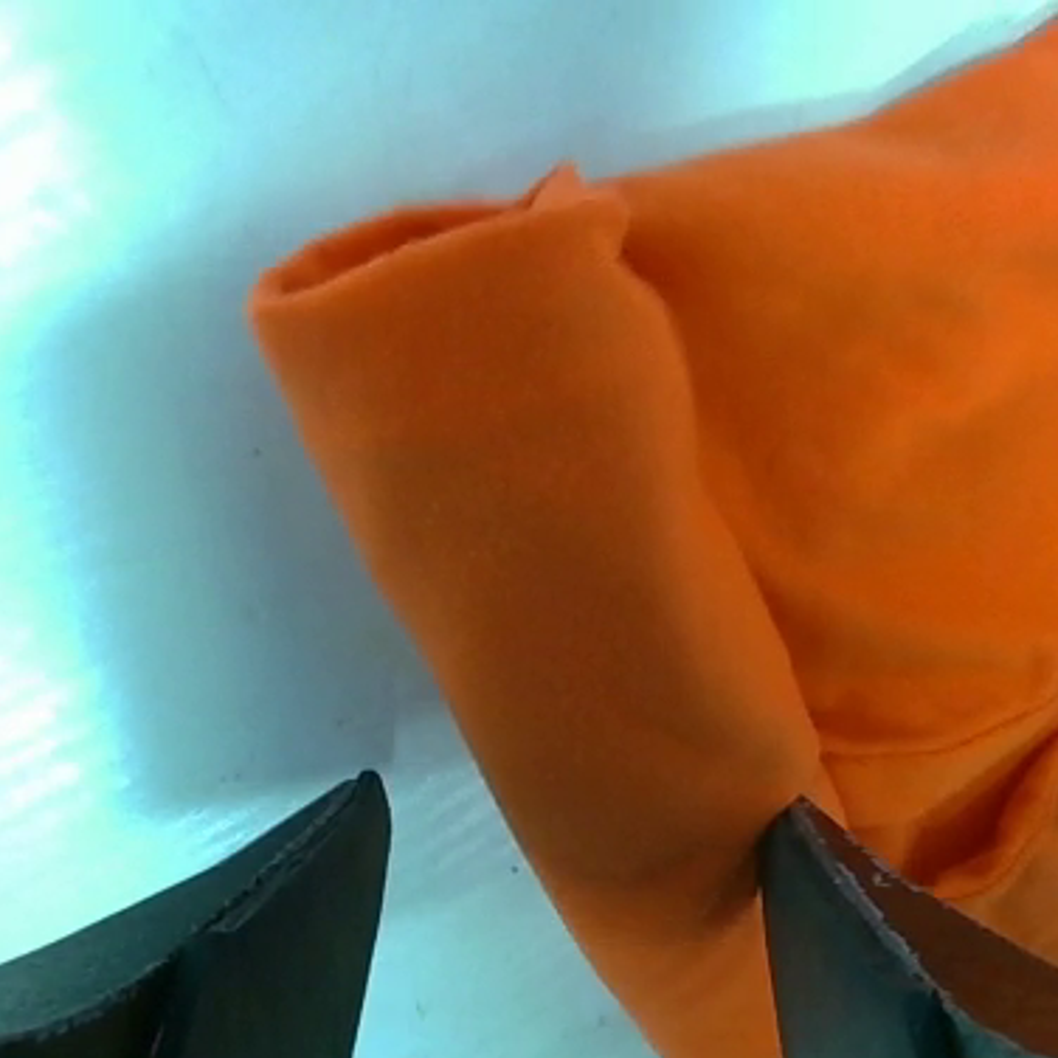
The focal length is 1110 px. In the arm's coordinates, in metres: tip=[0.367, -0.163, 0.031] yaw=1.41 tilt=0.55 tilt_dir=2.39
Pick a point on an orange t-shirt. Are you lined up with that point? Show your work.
Orange t-shirt: at (997, 468)
Spot straight below the gripper: (571, 810)
Offset right in the picture: about 0.064 m
Offset up in the picture: about 0.041 m
Picture right, in the arm's axes = (cos(yaw), sin(yaw)) = (cos(1.41), sin(1.41)) = (0.160, 0.987)
Picture up, in the arm's axes = (-sin(yaw), cos(yaw)) = (-0.987, 0.160)
Move = offset right * picture right + offset up * picture up = 0.064 * (0.160, 0.987) + 0.041 * (-0.987, 0.160) = (-0.030, 0.070) m
New position = tip + move = (0.367, -0.163) + (-0.030, 0.070) = (0.337, -0.093) m
Length of the move = sqrt((-0.030)^2 + 0.070^2) = 0.076 m
Lined up (within 0.02 m)? 0.076 >= 0.02, so no
